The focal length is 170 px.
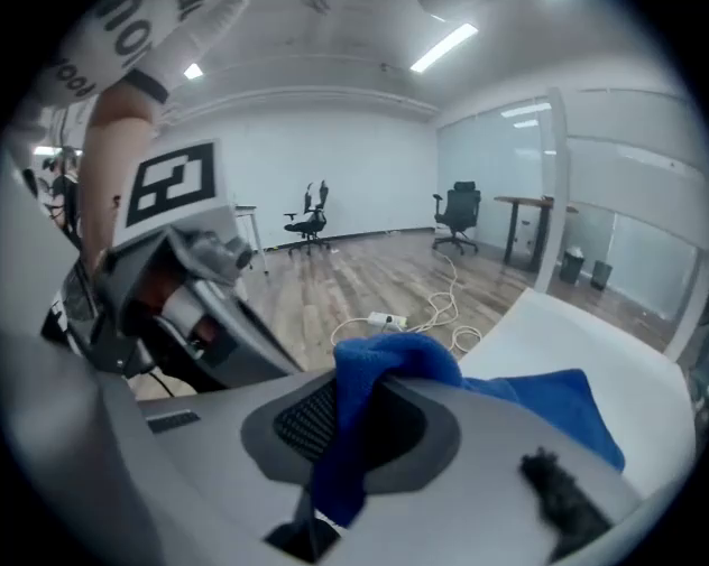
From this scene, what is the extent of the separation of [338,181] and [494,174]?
9.091 ft

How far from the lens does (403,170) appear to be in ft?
10.16

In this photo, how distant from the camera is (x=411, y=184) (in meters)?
3.25

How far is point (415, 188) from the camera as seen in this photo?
3.31 m

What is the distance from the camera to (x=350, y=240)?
3134 mm

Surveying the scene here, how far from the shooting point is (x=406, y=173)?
3.13m

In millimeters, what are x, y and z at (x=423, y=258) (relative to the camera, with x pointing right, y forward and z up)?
(799, 1853, 287)

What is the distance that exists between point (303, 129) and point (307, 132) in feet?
0.35

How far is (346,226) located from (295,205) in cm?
106.8

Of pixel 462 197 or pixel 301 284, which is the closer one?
pixel 301 284

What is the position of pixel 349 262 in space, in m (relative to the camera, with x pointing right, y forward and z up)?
(-0.058, 1.904, 0.230)

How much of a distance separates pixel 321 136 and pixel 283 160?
2.752ft

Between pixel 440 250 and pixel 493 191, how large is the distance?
1567 mm

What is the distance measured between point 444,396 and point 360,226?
3.55 meters

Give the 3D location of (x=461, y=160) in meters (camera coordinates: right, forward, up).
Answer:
(2.058, 2.485, 2.369)

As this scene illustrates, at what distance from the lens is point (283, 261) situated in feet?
7.26

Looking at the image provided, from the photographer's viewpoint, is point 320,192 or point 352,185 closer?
point 320,192

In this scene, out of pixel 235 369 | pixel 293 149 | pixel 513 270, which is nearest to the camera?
pixel 235 369

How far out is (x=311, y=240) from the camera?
2736 mm

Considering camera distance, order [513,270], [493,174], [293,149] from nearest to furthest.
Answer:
[513,270] < [493,174] < [293,149]

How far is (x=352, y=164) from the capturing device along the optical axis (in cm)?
284.2

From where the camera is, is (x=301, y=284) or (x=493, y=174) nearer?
(x=301, y=284)

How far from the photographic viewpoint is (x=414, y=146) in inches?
114.40
